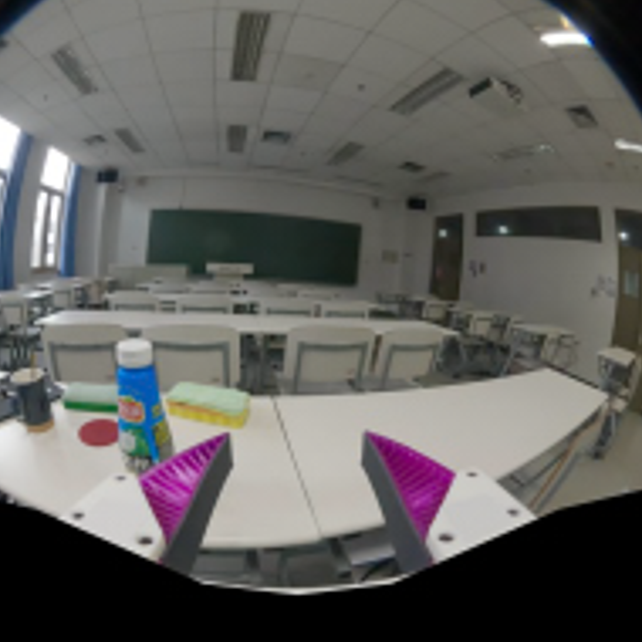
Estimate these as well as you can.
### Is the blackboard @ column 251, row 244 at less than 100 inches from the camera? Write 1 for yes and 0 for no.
0

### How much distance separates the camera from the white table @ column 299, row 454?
About 45 centimetres from the camera.

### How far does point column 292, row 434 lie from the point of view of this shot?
Approximately 51 centimetres.

